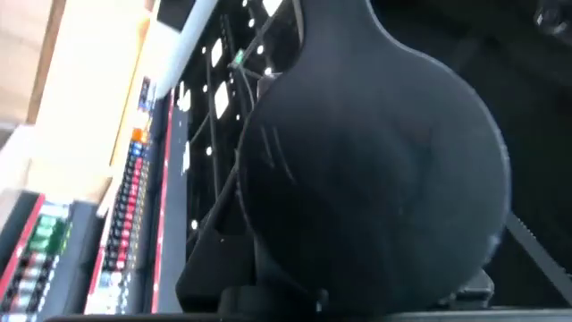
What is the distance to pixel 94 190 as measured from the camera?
74.3cm

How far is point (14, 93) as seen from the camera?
0.530 metres

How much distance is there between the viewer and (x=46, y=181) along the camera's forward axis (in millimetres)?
690

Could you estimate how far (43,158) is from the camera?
64.6cm

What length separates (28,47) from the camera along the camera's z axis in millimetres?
487

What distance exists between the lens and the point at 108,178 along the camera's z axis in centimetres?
72.2

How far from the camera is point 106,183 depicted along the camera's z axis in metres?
0.740

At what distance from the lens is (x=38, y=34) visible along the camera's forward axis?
1.568 ft

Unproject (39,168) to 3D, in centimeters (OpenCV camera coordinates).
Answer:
(-56.3, 2.2, 66.0)

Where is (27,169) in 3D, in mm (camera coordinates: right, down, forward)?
(-587, 24, 654)

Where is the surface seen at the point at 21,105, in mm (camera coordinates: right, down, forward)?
(-501, -102, 549)

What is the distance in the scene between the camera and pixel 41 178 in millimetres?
680
